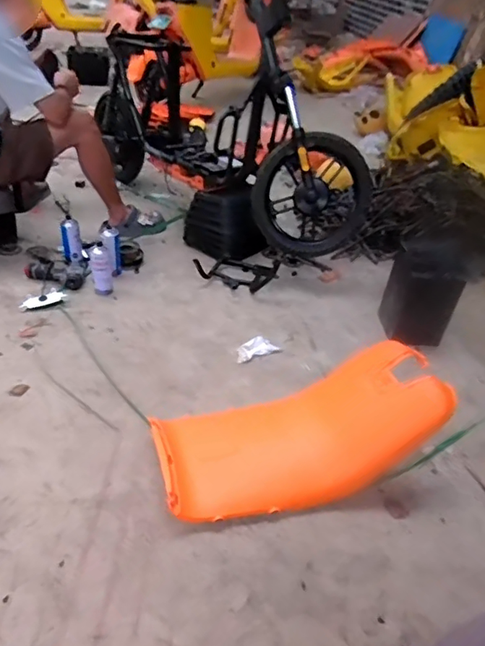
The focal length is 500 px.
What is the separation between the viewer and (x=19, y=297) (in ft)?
5.433

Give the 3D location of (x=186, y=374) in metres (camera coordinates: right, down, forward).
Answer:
(-0.165, 0.157, 1.446)

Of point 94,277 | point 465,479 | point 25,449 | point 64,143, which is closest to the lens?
point 25,449

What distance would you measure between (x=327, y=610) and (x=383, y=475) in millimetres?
370

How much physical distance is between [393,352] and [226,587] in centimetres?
66.9

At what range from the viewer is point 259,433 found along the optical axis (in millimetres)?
1176

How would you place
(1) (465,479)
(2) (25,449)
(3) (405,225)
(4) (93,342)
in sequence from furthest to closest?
(3) (405,225), (4) (93,342), (1) (465,479), (2) (25,449)

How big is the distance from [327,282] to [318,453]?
41.42 inches

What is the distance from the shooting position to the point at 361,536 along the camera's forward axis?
104.6 cm

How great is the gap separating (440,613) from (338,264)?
151.7cm

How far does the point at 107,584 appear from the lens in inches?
34.71

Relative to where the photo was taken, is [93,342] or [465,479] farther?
[93,342]

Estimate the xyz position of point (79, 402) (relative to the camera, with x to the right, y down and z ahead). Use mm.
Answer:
(-438, 216, 1295)

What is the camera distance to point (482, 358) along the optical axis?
67.98 inches

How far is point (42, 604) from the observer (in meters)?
0.836

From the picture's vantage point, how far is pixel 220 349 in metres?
1.572

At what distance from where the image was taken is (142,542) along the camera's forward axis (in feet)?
3.191

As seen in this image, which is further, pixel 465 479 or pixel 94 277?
pixel 94 277

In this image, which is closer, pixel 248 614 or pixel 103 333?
pixel 248 614

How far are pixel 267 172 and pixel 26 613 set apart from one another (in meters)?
1.572

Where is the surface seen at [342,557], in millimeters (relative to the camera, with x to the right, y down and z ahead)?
(208, 490, 999)

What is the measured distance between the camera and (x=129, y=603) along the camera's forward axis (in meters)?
0.860

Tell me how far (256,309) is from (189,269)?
0.334m
